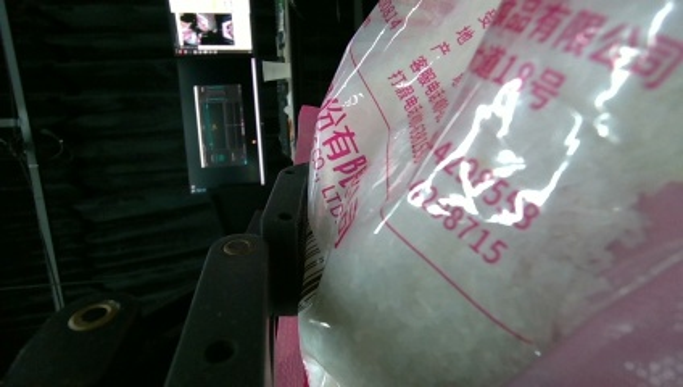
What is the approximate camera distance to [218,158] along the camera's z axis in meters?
1.503

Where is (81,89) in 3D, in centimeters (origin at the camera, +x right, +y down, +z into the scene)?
(-120.7, -48.4, 160.8)

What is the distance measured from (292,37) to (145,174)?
1.114 meters

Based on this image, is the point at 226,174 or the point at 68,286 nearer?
the point at 226,174

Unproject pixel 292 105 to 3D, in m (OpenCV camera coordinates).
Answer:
(-0.162, -0.291, 1.156)

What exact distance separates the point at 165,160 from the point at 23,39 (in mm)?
767

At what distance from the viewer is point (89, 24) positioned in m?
1.555

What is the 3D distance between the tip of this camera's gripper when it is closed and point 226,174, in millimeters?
1502

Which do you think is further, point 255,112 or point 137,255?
point 137,255

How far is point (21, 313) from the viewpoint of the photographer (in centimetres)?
176.1

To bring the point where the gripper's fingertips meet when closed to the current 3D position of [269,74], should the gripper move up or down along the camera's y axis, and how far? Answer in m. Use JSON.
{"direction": "up", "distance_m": 0.423}

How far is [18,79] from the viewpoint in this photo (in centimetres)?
155.8

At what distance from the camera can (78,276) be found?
1.771 m

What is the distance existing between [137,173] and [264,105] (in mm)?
777

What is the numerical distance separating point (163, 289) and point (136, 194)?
0.520 m

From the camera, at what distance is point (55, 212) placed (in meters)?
1.699

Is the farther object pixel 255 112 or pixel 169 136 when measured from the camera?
pixel 169 136

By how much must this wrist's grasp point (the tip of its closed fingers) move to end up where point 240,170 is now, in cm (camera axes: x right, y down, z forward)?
(-44.8, -10.5, 141.0)

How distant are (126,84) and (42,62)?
0.356 meters

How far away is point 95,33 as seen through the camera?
1.565 metres

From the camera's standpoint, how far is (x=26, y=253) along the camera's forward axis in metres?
1.704

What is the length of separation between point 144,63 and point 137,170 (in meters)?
0.505

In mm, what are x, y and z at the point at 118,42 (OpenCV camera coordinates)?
(-1018, -689, 1582)

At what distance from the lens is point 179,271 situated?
72.30 inches
